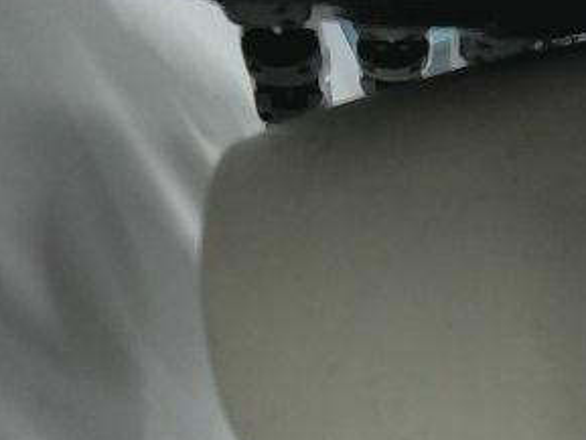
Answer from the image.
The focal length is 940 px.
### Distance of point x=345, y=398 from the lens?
Depth: 11.8 centimetres.

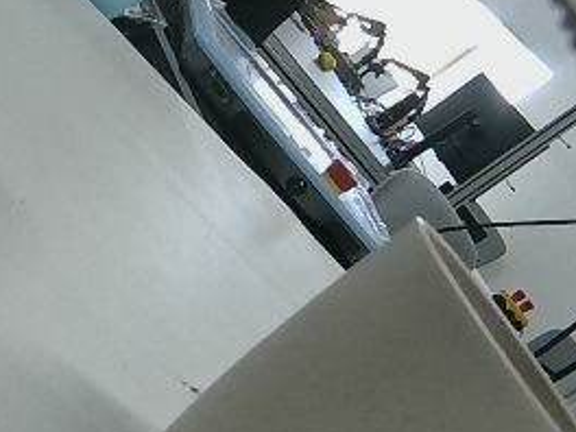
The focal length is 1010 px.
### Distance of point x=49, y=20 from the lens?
Depth: 49.2 centimetres.

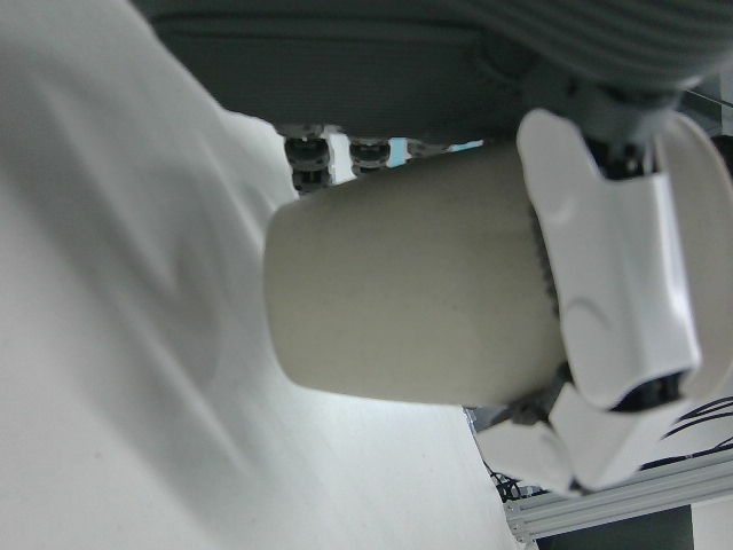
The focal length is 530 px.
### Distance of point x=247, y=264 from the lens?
Depth: 19.3 centimetres.

